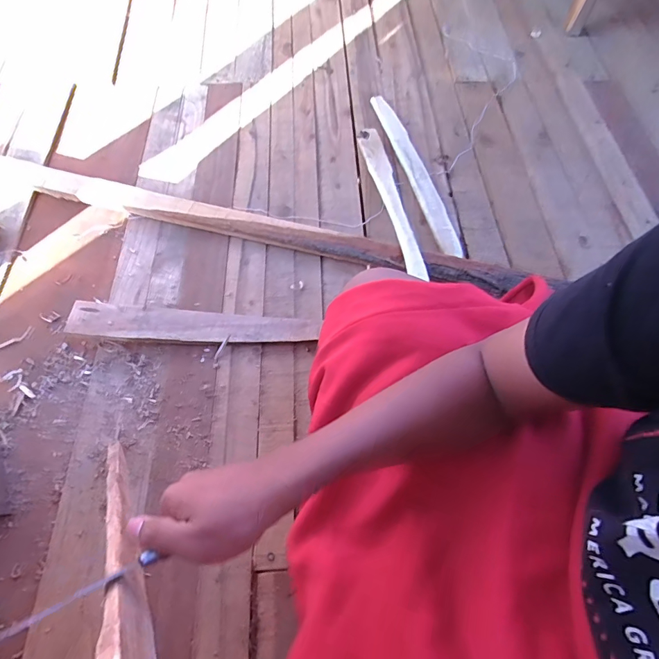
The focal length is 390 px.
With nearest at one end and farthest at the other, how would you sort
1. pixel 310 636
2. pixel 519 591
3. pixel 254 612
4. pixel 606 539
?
pixel 606 539
pixel 519 591
pixel 310 636
pixel 254 612

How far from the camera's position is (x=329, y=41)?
103.2 centimetres

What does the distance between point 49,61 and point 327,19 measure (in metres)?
0.722

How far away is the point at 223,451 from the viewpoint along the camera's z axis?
57.5cm

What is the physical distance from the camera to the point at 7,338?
0.665 meters

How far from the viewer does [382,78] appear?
39.41 inches

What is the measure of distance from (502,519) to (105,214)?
0.837 m

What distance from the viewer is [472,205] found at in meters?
0.808

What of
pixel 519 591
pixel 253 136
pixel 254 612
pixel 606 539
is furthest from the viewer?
pixel 253 136

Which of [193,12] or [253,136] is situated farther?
[193,12]

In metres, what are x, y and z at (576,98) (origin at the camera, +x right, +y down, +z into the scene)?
(0.625, -0.586, 1.011)

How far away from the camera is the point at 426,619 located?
373 millimetres

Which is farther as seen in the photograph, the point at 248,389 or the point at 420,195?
the point at 420,195

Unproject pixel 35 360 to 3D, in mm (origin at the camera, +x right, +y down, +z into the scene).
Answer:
(-483, 51, 644)

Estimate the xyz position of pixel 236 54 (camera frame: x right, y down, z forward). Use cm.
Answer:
(-24.1, -71.4, 103.1)

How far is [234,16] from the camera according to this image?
1.099m

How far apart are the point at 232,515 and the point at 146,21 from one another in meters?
1.354

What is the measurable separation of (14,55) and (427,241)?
1.140m

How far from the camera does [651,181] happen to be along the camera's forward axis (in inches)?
34.06

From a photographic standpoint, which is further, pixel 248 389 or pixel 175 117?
pixel 175 117

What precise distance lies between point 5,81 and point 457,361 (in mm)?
1252

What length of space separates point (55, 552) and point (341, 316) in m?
0.495

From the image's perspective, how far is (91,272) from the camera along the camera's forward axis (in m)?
0.732
